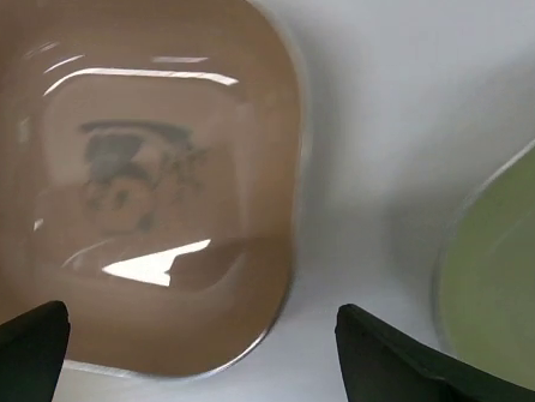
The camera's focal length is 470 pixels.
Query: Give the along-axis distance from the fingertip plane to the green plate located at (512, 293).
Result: 0.8 inches
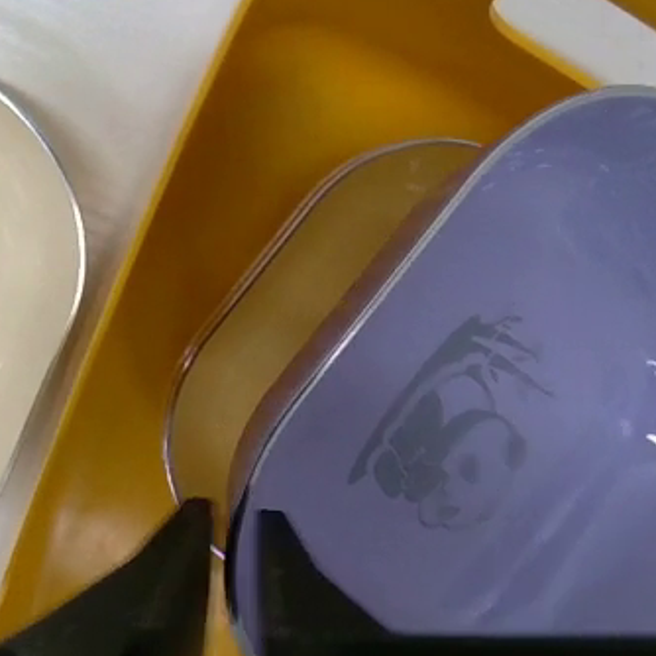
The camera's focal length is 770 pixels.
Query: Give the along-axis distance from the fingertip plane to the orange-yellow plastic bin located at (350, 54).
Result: 5.9 inches
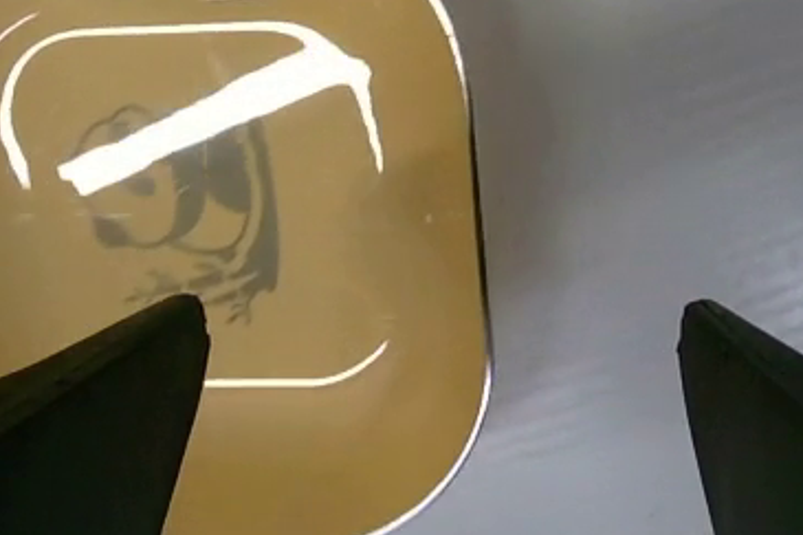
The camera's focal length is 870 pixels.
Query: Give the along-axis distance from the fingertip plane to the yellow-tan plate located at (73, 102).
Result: 2.5 inches
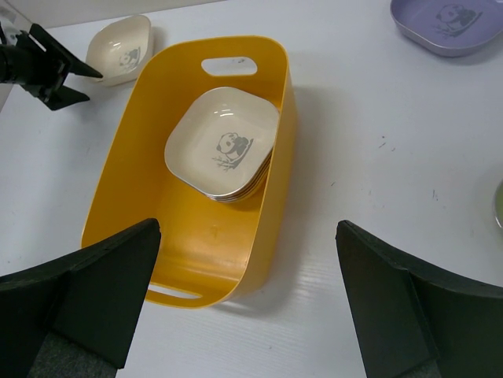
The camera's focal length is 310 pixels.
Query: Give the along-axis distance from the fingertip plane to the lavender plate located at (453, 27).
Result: 13.8 inches
